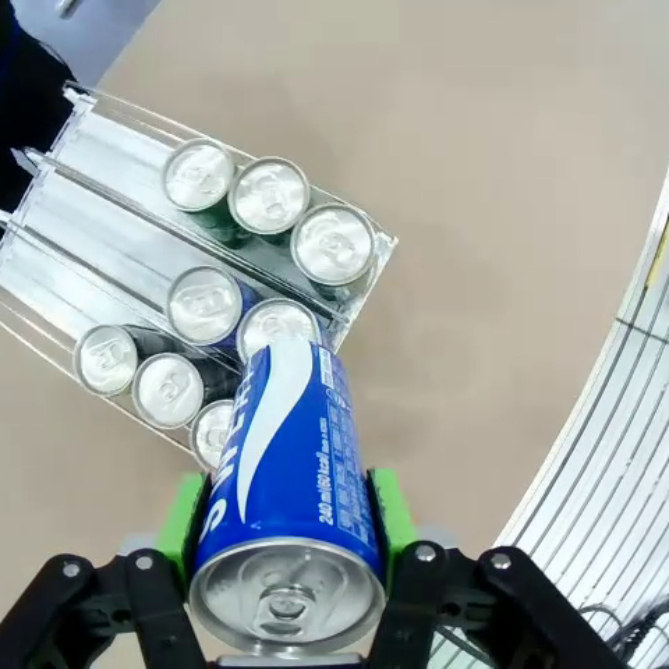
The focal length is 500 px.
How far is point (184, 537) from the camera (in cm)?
11.4
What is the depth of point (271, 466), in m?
0.13
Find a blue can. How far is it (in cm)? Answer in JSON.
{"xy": [209, 300], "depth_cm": 31.4}
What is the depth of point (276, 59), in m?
0.46
